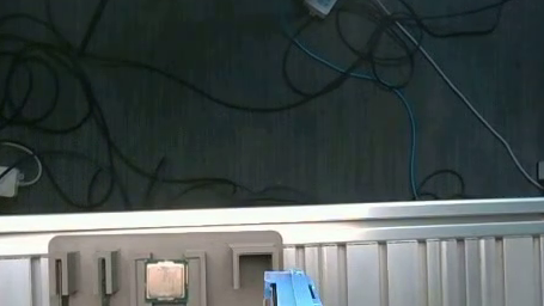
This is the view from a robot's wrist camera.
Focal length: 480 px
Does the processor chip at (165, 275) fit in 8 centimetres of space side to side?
yes
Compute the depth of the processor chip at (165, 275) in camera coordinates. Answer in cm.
41.4
